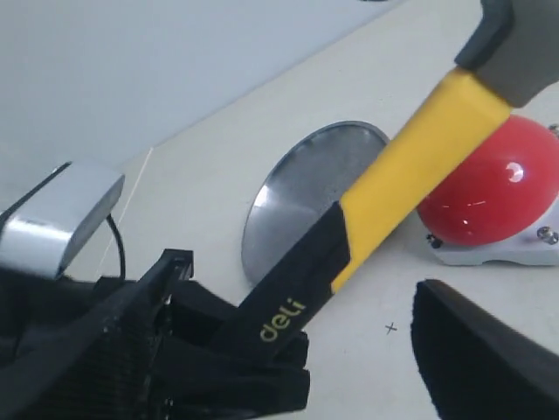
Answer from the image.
The arm's lateral step to align the jaws with the red button is 13 centimetres right.
The along-axis distance from the fingertips to the red button works out to 13 centimetres.
